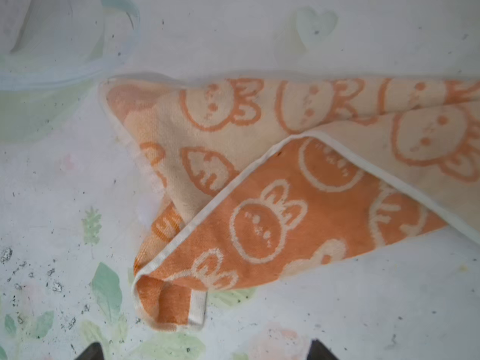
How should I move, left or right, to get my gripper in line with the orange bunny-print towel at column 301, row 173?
right
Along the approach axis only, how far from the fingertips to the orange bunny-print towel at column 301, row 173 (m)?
0.136
